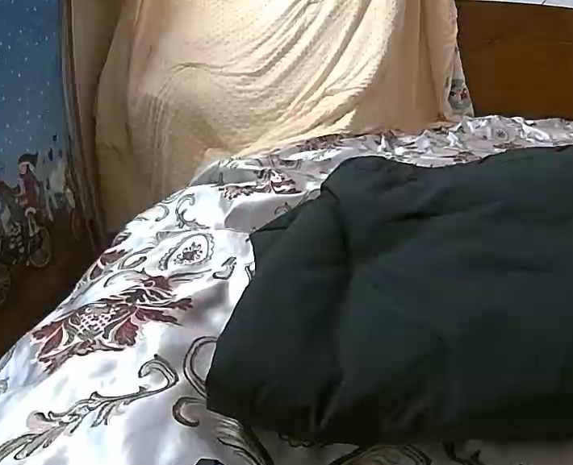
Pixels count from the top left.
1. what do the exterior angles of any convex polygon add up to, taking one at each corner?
they always add up to 360 degrees.
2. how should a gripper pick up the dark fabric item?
pinch a fold of the fabric firmly and lift slowly so it doesn't slip or drag the cover beneath it.
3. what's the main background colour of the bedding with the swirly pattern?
white
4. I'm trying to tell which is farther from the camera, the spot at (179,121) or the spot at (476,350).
The spot at (179,121).
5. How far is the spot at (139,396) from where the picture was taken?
0.9 feet.
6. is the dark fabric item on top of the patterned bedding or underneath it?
on
